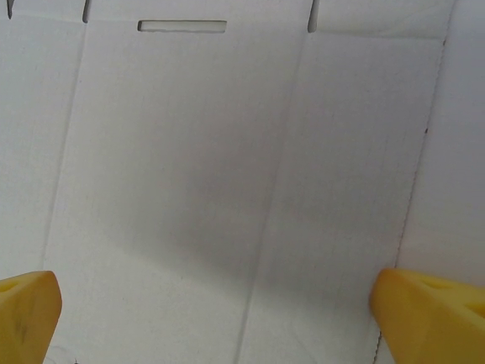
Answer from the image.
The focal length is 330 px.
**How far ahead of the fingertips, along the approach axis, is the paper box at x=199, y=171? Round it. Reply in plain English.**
Along the gripper's pointing direction, the paper box at x=199, y=171 lies ahead of the fingertips by 3 cm.

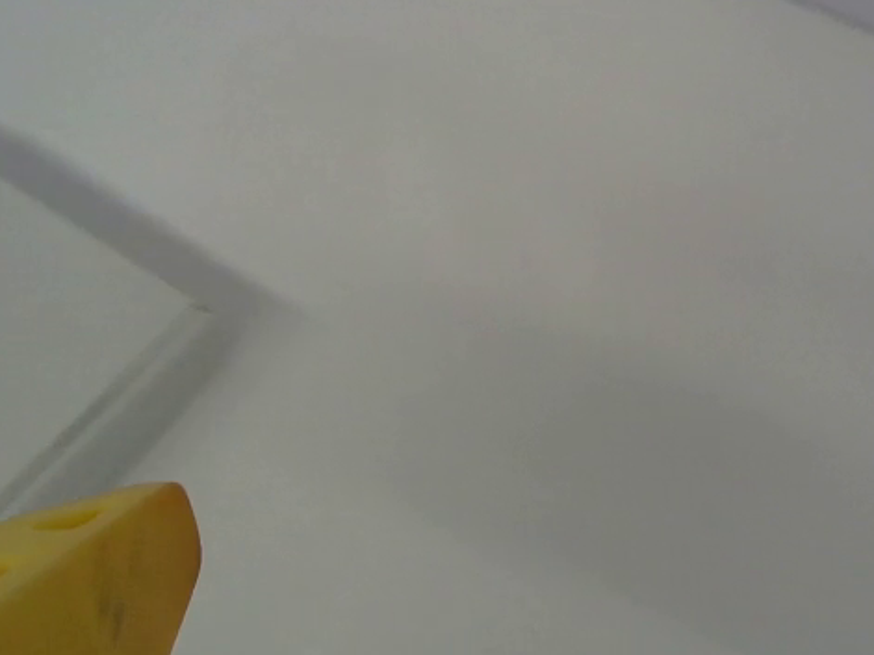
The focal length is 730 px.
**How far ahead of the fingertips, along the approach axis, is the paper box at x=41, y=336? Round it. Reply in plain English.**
Along the gripper's pointing direction, the paper box at x=41, y=336 lies ahead of the fingertips by 15 cm.

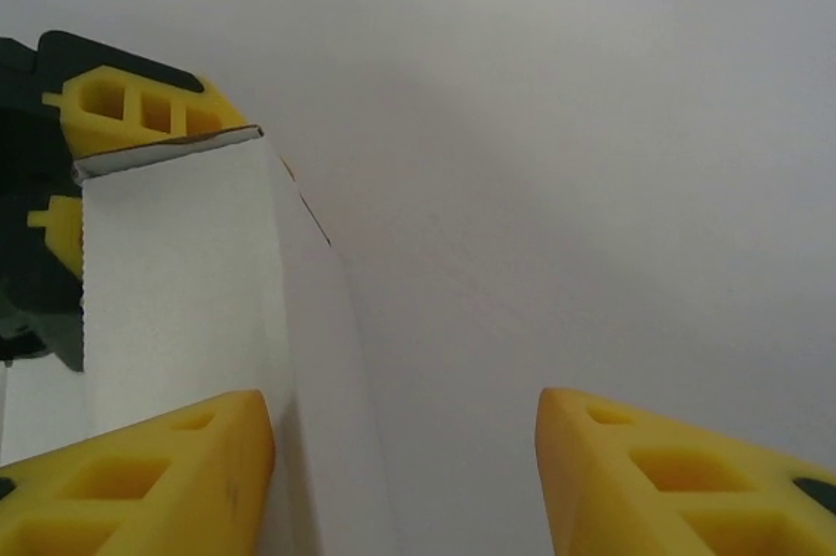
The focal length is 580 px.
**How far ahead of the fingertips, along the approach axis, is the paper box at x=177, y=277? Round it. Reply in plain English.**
Along the gripper's pointing direction, the paper box at x=177, y=277 lies ahead of the fingertips by 3 cm.

